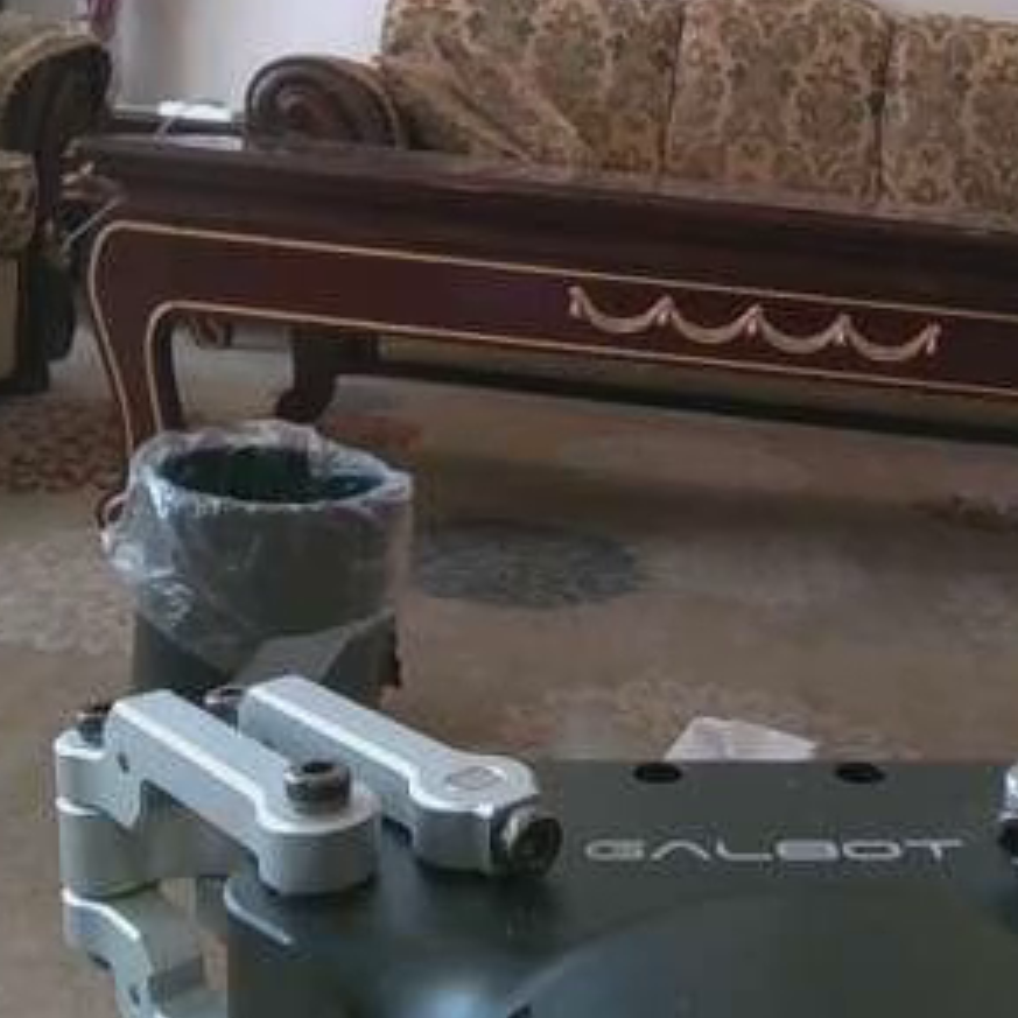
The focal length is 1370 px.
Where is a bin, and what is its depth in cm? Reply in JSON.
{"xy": [264, 557], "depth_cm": 107.9}
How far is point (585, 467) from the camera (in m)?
2.337
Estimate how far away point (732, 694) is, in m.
1.443
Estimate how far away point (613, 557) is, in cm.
186.7
